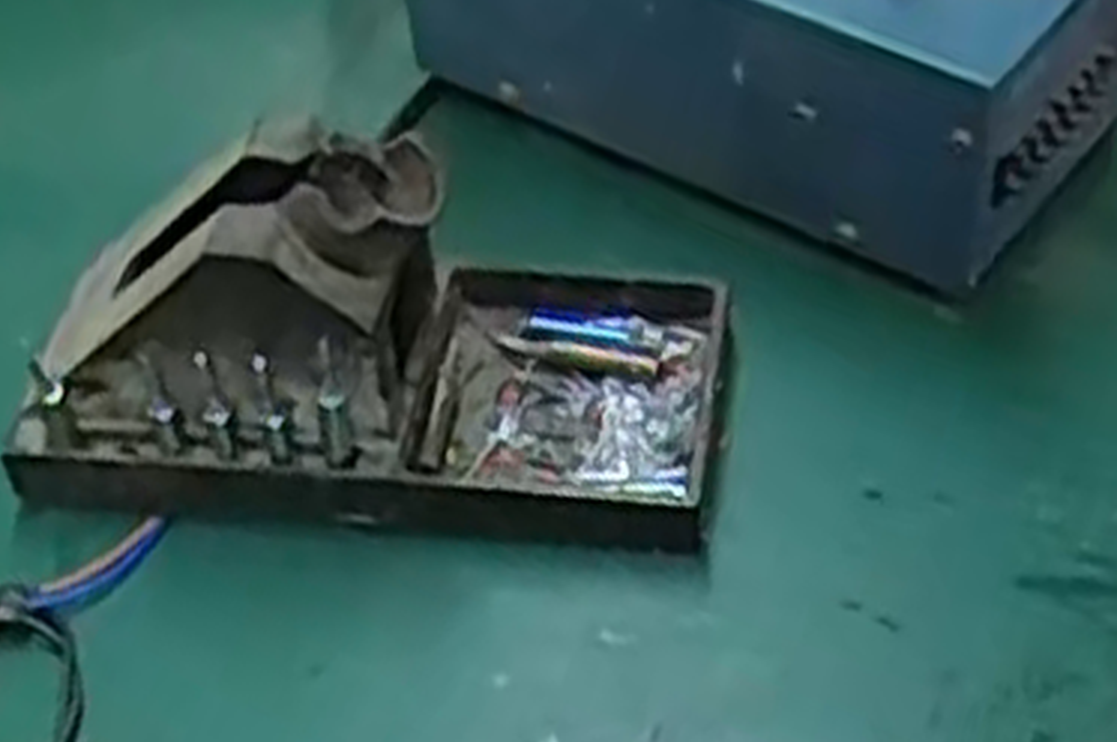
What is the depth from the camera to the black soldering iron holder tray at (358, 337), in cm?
42.1
